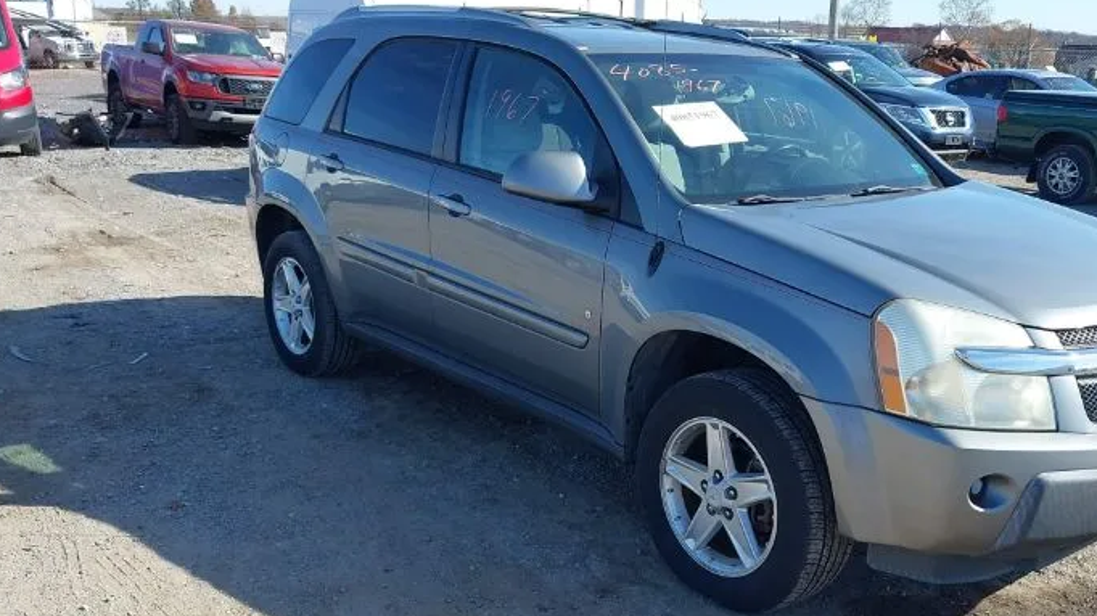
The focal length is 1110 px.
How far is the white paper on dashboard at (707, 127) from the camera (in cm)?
414.1
